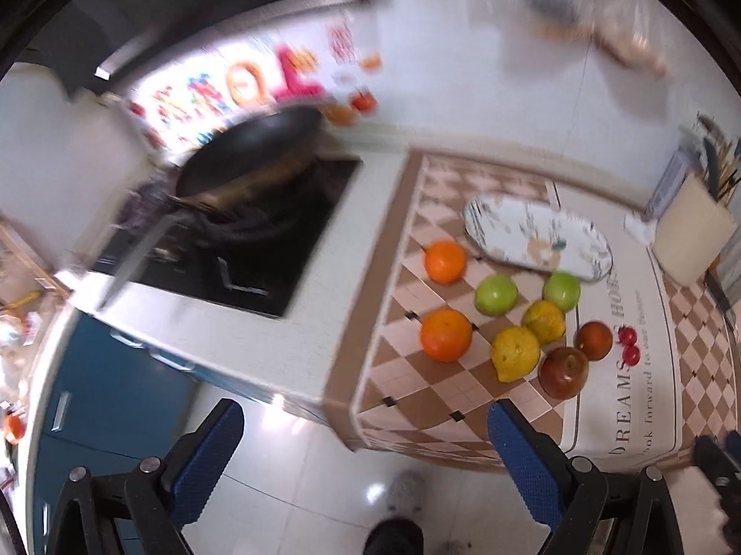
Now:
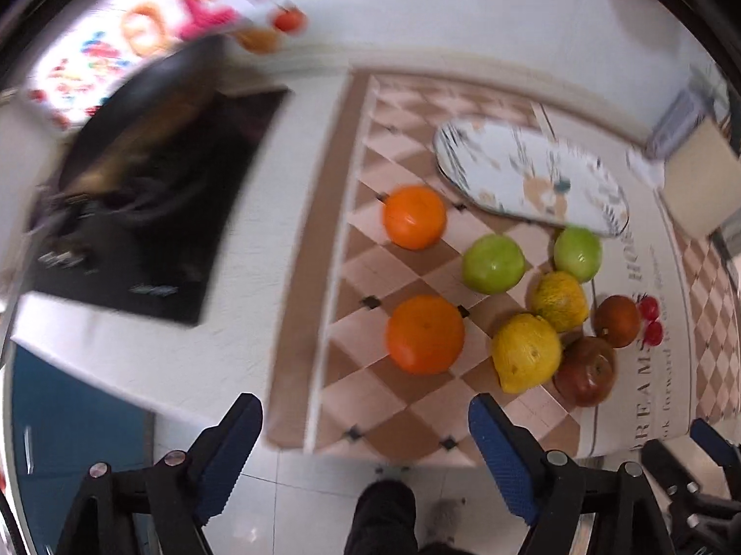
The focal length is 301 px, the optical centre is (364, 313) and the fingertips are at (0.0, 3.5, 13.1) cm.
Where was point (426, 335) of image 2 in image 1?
[445, 330]
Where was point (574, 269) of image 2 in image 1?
[557, 301]
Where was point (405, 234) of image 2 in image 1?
[437, 272]
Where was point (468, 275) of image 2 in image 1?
[477, 301]
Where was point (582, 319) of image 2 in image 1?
[560, 333]
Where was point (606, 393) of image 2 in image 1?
[579, 387]
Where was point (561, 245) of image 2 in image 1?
[549, 285]
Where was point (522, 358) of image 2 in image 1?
[509, 350]
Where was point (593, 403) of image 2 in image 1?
[569, 397]
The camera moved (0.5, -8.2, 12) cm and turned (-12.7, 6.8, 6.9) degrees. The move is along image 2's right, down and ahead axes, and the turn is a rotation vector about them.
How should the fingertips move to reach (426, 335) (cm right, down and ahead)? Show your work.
In image 1: (445, 330)
Lens distortion: small
Without the rotation = (445, 330) rotated by (12.7, -6.8, -6.9) degrees = (406, 256)
Shift in y = 256 - 335 = -79 px
Pixels from centre = 256 - 313 = -57 px
Depth = (focal length × move down - pixels from centre × move ahead) / shift = (301 × (-8.2) - (-57) × 12) / (-79) = (-2468.2 - (-684)) / (-79) = -1784.2 / (-79) = 22.6 cm
Right of the camera = (x - centre x) × depth / focal length = (426 - 364) × 22.6 / 301 = 4.7 cm
Down from the camera = (y - centre y) × depth / focal length = (335 - 313) × 22.6 / 301 = 1.7 cm
From the fingertips = (right, down, depth) - fingertips = (4.7, 1.7, 22.6) - (0.0, 3.5, 13.1) = (4.7, -1.8, 9.5) cm
Would the fingertips close on that exact spot? no
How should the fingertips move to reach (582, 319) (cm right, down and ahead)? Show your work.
In image 1: (560, 333)
Lens distortion: large, but it mostly cancels out here
Without the rotation = (560, 333) rotated by (12.7, -6.8, -6.9) degrees = (512, 246)
Shift in y = 246 - 319 = -73 px
Pixels from centre = 246 - 313 = -67 px
Depth = (focal length × move down - pixels from centre × move ahead) / shift = (301 × (-8.2) - (-67) × 12) / (-73) = (-2468.2 - (-804)) / (-73) = -1664.2 / (-73) = 22.8 cm
Right of the camera ≈ 20.5 cm
Down from the camera ≈ 0.6 cm
From the fingertips = (right, down, depth) - fingertips = (20.5, 0.6, 22.8) - (0.0, 3.5, 13.1) = (20.5, -2.9, 9.7) cm
Would the fingertips close on that exact spot? no
